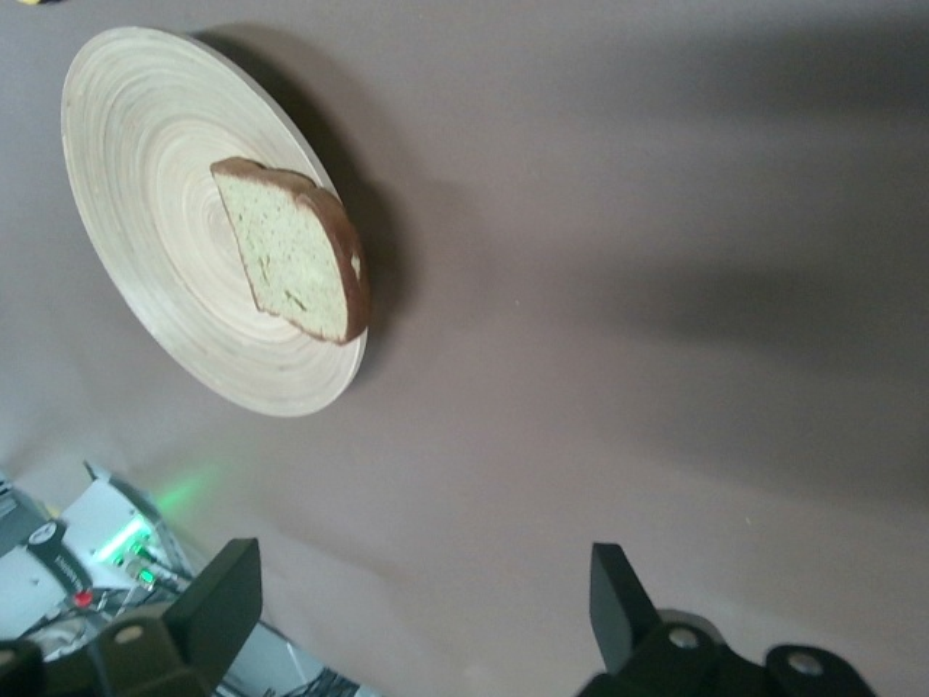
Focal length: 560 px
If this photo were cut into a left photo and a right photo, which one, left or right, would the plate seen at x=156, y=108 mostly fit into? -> Left
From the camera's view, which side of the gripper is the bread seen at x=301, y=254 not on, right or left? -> Right
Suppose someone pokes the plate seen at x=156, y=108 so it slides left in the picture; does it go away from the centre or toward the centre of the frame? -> Away from the centre
